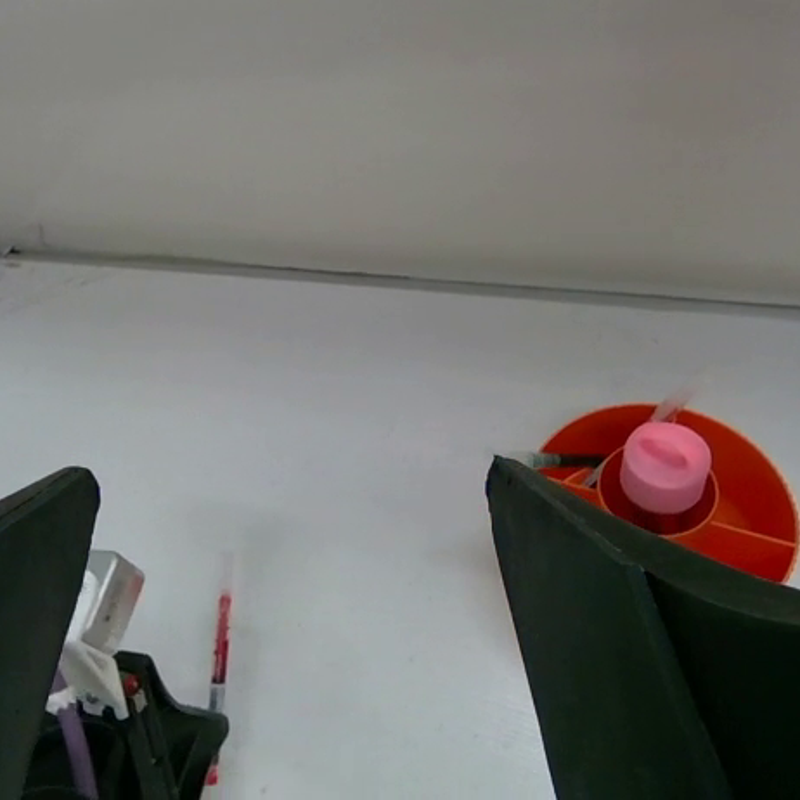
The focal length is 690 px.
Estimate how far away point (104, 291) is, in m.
0.827
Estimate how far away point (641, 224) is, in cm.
56.5
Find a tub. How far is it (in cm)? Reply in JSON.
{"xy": [752, 487], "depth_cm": 40.8}
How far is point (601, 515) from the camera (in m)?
0.109
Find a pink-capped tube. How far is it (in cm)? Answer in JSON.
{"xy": [667, 466], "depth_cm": 35.2}
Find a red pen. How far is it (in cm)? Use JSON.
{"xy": [219, 638], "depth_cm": 52.2}
